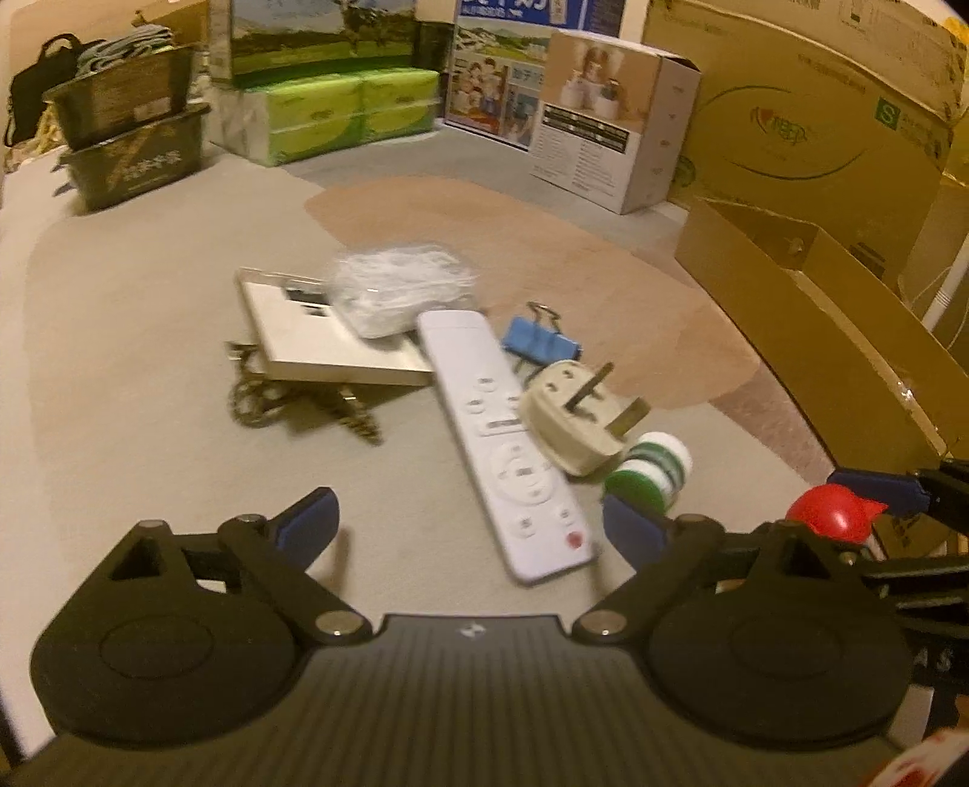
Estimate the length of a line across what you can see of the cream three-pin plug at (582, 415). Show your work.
Physical span ~ 5.1 cm
Endpoints: (539, 371), (620, 454)
Span in pixels = sqrt((620 - 539)**2 + (454 - 371)**2) = 116 px
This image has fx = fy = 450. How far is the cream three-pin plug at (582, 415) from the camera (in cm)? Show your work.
Depth = focal length * physical span / span in pixels = 450 * 5.1 / 116 = 19.8 cm
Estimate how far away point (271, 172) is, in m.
0.43
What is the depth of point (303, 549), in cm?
11.0
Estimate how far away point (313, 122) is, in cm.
43.9
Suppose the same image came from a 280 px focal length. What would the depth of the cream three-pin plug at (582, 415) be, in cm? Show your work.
Depth = focal length * physical span / span in pixels = 280 * 5.1 / 116 = 12.3 cm
